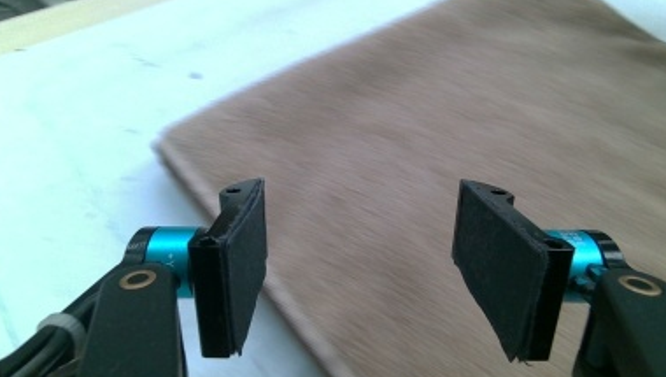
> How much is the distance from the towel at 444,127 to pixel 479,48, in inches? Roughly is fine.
3 inches
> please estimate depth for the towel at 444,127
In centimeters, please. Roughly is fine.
24 centimeters
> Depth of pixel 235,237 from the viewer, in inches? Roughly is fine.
3 inches
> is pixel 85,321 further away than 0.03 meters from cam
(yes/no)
yes
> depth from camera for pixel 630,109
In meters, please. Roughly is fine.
0.26 meters
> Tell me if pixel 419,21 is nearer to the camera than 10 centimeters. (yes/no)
no
